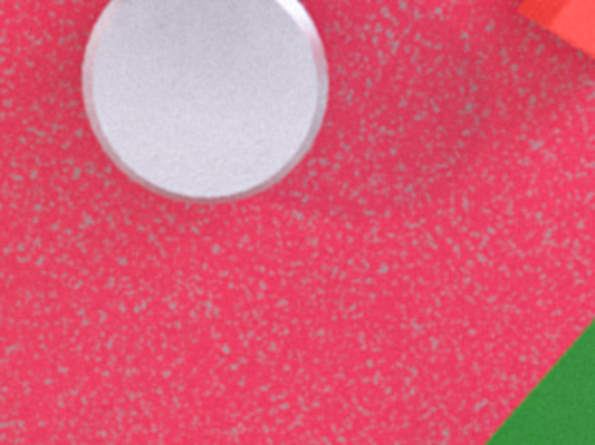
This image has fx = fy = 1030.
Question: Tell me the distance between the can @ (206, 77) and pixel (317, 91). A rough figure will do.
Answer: I get 4 cm.

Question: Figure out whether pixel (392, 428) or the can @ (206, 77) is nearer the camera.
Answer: The can @ (206, 77) is closer to the camera.

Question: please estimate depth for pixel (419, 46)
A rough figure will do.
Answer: I'd estimate 39 cm.

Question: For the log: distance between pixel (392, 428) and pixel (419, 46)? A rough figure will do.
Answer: Looks like 16 cm.

